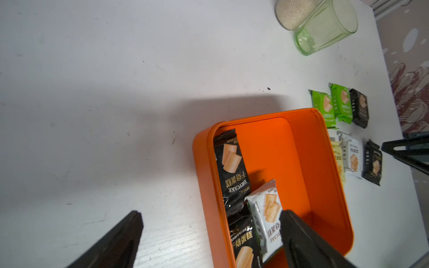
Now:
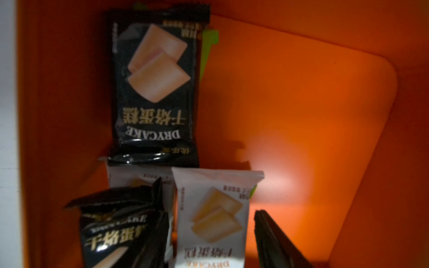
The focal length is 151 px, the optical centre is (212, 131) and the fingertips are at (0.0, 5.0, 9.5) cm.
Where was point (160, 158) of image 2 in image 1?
[241, 196]
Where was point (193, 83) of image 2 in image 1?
[242, 158]
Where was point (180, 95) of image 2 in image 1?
[241, 165]
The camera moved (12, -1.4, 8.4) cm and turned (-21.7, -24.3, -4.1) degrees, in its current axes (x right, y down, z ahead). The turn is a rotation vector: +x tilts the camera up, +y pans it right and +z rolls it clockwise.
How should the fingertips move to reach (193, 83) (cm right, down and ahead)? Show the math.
In image 1: (242, 158)
Lens distortion: small
Without the rotation = (242, 158) rotated by (21.7, 24.3, 4.1) degrees = (320, 104)
Parallax in x = 320 - 193 = 127 px
Pixels from centre = 320 - 212 = 108 px
Depth = (focal length × move right - pixels from centre × move ahead) / parallax = (151 × 12 - 108 × 8.4) / 127 = (1812 - 907.2) / 127 = 904.8 / 127 = 7.1 cm
Right of the camera ≈ -0.9 cm
Down from the camera ≈ -2.1 cm
From the fingertips = (right, down, depth) - fingertips = (-0.9, -2.1, 7.1) - (0.0, 5.0, 9.5) = (-0.9, -7.1, -2.4) cm
If I closed now, would that point be between the fingertips? no
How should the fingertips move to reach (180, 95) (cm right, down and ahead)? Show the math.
In image 1: (241, 165)
Lens distortion: small
Without the rotation = (241, 165) rotated by (21.7, 24.3, 4.1) degrees = (317, 112)
Parallax in x = 317 - 180 = 137 px
Pixels from centre = 317 - 212 = 105 px
Depth = (focal length × move right - pixels from centre × move ahead) / parallax = (151 × 12 - 105 × 8.4) / 137 = (1812 - 882) / 137 = 930 / 137 = 6.8 cm
Right of the camera = (x - centre x) × depth / focal length = (180 - 212) × 6.8 / 151 = -1.4 cm
Down from the camera = (y - centre y) × depth / focal length = (95 - 131) × 6.8 / 151 = -1.6 cm
From the fingertips = (right, down, depth) - fingertips = (-1.4, -1.6, 6.8) - (0.0, 5.0, 9.5) = (-1.4, -6.6, -2.7) cm
If I closed now, would that point be between the fingertips? no
